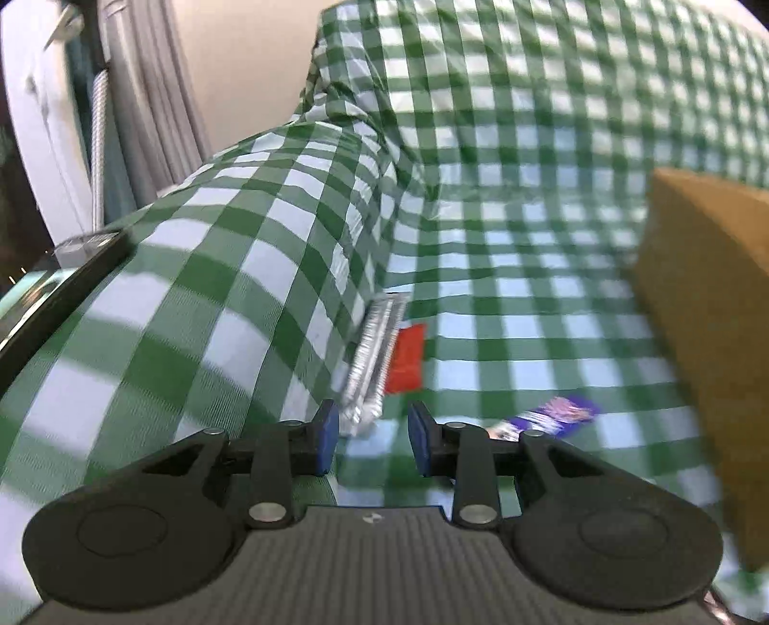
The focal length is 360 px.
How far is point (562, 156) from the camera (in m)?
0.440
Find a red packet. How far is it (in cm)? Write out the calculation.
Position in the image: (404, 376)
Edges: (391, 357), (422, 359)
Apparent size = √((422 - 391)² + (359 - 357)²) = 31 px
Actual size ≈ 2.6 cm
Distance = focal length × actual size / apparent size = 360 × 2.6 / 31 = 30.2 cm
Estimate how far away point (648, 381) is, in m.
0.236
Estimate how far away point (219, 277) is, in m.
0.174
